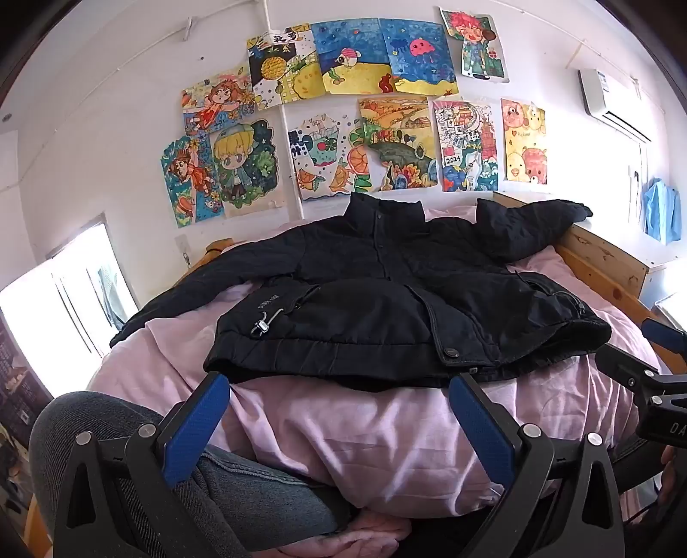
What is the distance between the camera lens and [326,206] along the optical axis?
926 millimetres

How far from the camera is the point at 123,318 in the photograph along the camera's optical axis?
3.898 feet

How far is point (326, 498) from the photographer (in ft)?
0.743

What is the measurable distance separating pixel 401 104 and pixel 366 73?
0.555 ft

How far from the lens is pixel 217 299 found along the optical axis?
47.5 centimetres

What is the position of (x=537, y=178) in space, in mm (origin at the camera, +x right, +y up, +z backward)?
(867, 525, -829)

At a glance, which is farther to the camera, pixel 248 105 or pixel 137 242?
pixel 137 242

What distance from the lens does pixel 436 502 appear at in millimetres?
200

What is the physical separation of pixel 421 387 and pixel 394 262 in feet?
1.302

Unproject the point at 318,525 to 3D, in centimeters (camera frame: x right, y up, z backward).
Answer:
(-2.1, -23.2, -19.7)

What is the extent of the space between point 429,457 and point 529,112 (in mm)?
1260

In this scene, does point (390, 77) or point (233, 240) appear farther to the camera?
point (233, 240)

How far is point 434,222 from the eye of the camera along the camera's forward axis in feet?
2.300

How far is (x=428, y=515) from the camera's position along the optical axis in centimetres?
20.3

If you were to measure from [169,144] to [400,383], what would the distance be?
3.745 ft

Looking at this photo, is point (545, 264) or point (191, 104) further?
point (191, 104)

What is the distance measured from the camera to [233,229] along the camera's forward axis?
3.162ft
